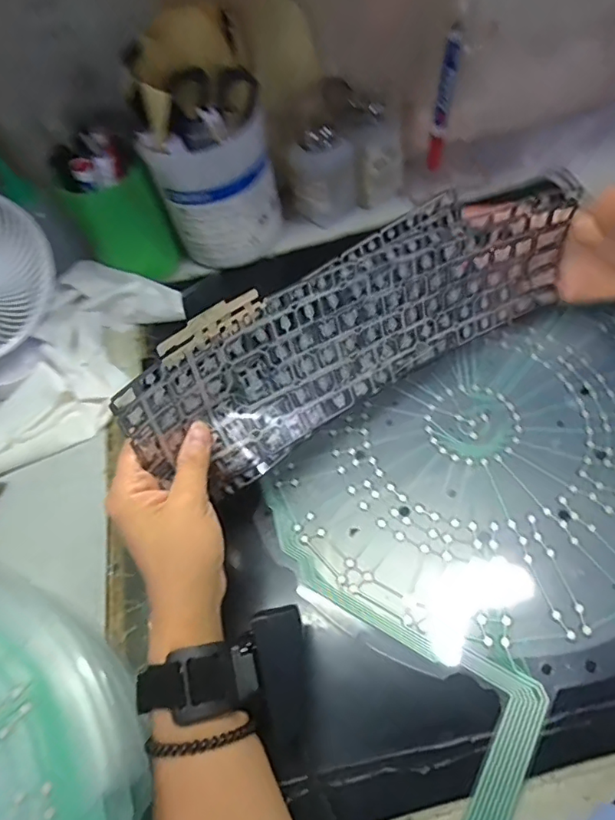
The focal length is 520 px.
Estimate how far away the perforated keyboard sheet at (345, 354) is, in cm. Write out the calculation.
Opposite edges: (137, 452), (580, 185)
Real span across the line of sight ≈ 36.7 cm
Apparent span = sqrt((580 - 137)^2 + (452 - 185)^2) = 517 px
Distance from the camera = focal length * real span / apparent span = 520 * 36.7 / 517 = 36.9 cm
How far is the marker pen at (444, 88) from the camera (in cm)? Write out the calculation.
Opposite edges: (459, 22), (430, 170)
Real span across the line of sight ≈ 15.1 cm
Apparent span = sqrt((459 - 430)^2 + (170 - 22)^2) = 151 px
Distance from the camera = focal length * real span / apparent span = 520 * 15.1 / 151 = 52.0 cm
